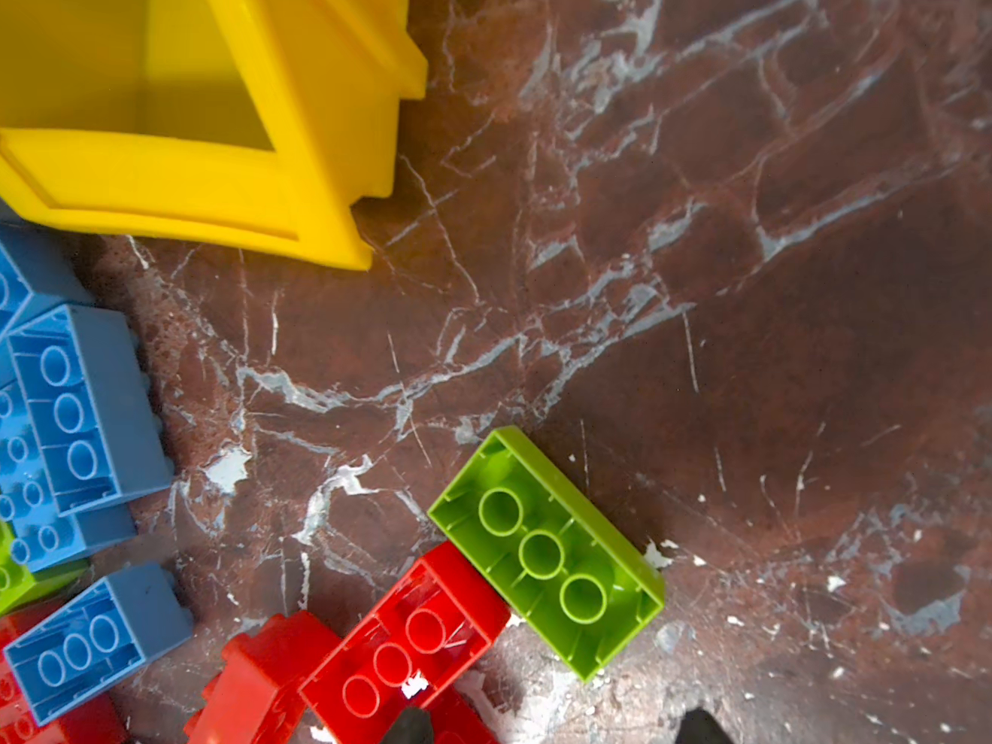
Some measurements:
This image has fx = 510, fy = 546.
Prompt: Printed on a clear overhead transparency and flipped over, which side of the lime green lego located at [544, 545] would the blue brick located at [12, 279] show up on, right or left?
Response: Right.

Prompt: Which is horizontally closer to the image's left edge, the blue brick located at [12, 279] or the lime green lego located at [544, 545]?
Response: The blue brick.

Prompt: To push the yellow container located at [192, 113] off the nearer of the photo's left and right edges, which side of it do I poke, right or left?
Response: Right.

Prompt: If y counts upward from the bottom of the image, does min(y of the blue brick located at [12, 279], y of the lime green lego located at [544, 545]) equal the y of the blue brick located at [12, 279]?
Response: No.

